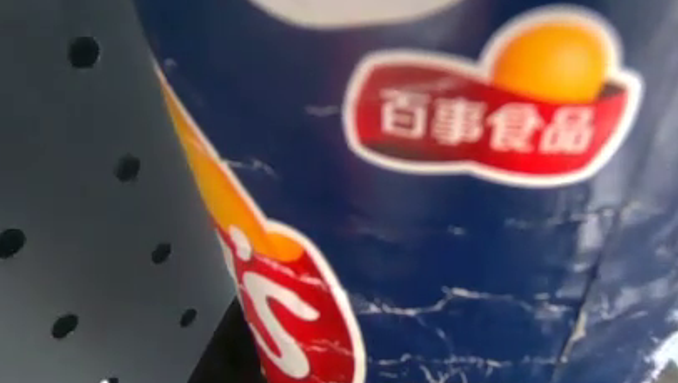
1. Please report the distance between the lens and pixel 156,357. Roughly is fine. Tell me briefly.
Close to 128 mm.
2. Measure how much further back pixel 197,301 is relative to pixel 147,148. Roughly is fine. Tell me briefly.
23 mm.
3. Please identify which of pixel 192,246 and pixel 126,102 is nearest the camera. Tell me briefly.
Pixel 126,102, by the look of it.
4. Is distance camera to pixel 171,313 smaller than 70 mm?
No.
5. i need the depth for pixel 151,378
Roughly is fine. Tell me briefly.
Around 130 mm.
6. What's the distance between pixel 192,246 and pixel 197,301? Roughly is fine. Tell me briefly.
Roughly 17 mm.
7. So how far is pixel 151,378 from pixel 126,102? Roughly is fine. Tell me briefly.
66 mm
